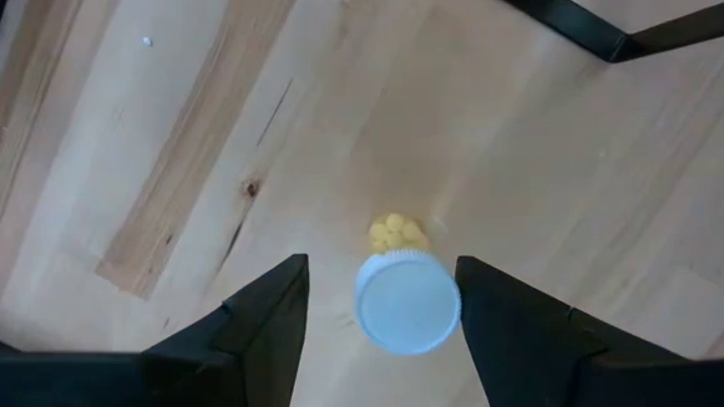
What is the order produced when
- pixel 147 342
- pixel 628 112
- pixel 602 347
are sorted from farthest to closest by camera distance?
pixel 147 342 → pixel 628 112 → pixel 602 347

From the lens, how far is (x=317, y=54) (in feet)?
0.49

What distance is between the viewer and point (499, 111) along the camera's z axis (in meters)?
0.15

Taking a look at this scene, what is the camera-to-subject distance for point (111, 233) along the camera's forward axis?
16.8 cm

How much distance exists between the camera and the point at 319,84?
0.503 feet

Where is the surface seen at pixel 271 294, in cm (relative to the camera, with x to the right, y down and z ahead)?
(-1.8, 1.8, 7.9)

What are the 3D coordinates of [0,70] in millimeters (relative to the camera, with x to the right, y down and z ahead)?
(-140, -52, 151)

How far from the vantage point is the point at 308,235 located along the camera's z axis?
0.17 metres

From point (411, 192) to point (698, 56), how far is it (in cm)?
11.5

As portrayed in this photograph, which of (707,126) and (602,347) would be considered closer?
(602,347)

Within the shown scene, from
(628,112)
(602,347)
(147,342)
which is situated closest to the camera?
(602,347)

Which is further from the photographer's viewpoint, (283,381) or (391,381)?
(391,381)

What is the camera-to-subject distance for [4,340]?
178 mm

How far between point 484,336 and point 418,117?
0.09 meters

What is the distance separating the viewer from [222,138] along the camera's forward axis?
159 mm

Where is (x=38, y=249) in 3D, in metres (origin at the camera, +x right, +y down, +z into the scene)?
(-0.140, 0.020, 0.169)

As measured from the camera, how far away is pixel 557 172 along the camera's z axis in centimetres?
15.9

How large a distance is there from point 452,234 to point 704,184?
0.324 ft

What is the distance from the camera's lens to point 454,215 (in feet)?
0.54

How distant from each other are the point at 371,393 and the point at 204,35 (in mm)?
165

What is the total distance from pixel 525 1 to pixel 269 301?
0.450 feet

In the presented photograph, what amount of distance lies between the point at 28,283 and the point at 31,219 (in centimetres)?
2.9
